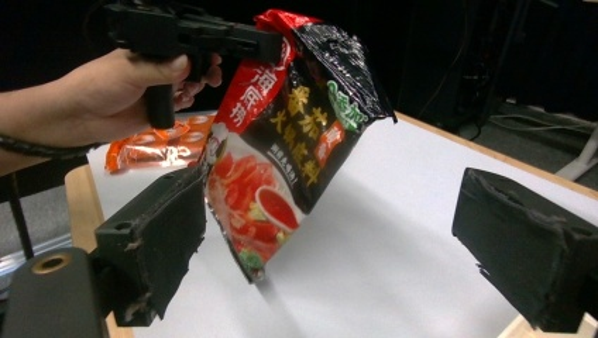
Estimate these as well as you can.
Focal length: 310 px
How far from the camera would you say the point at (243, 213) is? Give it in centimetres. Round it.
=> 27 cm
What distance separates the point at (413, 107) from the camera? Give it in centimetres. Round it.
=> 164 cm
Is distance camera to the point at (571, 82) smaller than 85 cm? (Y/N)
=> N
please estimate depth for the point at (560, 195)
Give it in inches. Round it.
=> 15 in
